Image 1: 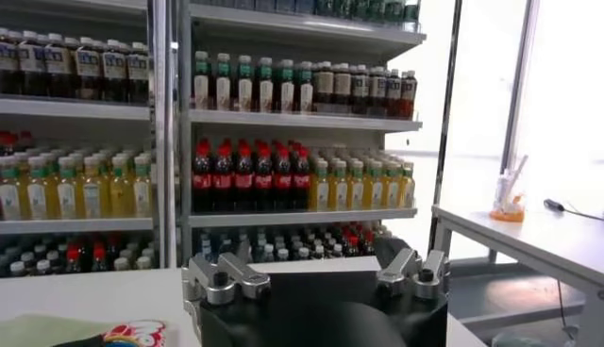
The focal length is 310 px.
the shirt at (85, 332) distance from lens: 14.9 inches
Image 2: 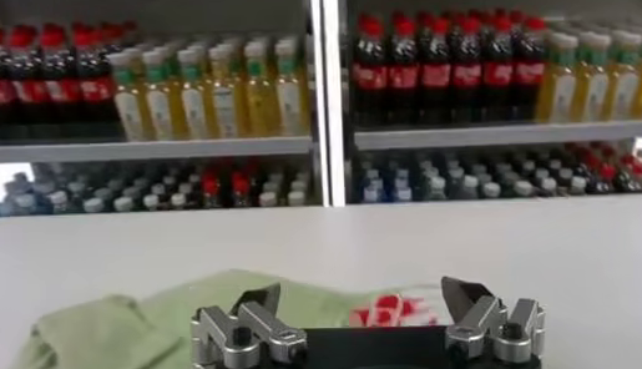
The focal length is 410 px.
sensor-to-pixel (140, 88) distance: 38.0 inches
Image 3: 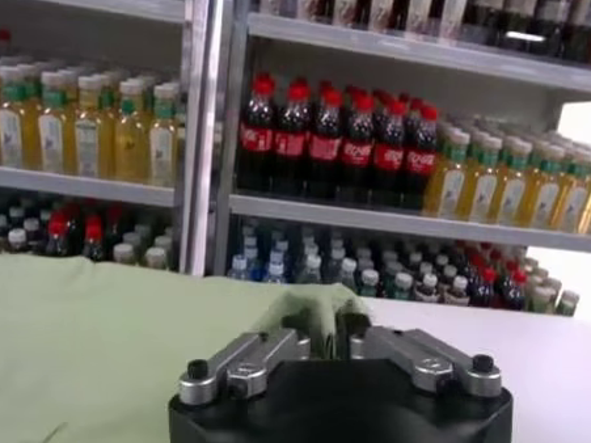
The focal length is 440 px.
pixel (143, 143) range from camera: 35.5 inches
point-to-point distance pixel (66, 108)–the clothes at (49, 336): 28.5 inches
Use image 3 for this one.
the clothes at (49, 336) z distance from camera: 11.8 inches
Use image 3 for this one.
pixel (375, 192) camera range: 37.3 inches
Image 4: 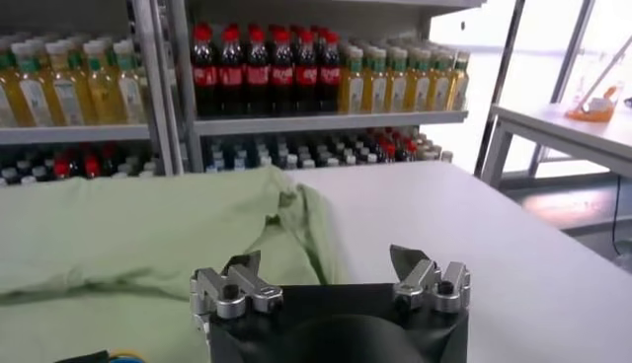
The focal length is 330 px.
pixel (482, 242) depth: 12.8 inches
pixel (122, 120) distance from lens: 34.5 inches
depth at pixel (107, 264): 10.9 inches
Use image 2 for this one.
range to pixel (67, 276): 13.9 inches
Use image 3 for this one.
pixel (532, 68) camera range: 34.3 inches
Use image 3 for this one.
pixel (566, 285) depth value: 65.5 inches
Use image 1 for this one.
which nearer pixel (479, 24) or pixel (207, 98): pixel (207, 98)
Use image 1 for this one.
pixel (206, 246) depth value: 46.7 inches
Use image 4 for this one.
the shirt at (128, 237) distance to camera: 12.3 inches
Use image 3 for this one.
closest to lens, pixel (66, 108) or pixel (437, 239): pixel (66, 108)
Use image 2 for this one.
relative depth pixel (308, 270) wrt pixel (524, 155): -32.5 inches
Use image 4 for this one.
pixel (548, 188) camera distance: 88.4 inches
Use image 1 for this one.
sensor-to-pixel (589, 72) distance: 82.6 inches
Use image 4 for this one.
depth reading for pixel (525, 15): 67.5 inches
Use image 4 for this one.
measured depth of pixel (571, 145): 29.0 inches
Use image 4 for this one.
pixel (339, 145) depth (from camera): 46.4 inches
